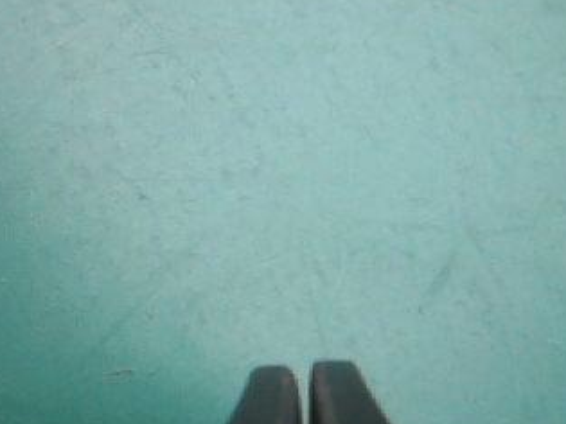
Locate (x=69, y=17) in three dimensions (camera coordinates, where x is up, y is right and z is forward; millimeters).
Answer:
(60, -65, 272)

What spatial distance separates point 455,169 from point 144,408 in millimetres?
118

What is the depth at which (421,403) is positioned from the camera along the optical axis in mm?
261

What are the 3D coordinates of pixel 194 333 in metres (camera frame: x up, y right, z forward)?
(-0.035, -0.025, 0.258)

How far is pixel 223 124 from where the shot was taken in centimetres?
27.1

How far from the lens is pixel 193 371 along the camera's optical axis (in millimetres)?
256

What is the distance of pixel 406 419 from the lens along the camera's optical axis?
259 mm

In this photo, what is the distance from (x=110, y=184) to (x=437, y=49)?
11.1 cm

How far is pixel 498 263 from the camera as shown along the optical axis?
0.271 meters

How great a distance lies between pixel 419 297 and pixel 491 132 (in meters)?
0.058

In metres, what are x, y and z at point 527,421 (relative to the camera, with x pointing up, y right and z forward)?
(-0.062, 0.072, 0.263)

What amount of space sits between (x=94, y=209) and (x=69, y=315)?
0.031 m

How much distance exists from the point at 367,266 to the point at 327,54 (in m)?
0.068

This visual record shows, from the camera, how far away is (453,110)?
0.917 ft

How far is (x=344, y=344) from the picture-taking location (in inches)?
10.30

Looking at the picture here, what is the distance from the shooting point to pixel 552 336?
26.9 cm

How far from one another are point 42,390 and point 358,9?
0.150 metres

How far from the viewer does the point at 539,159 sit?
279mm
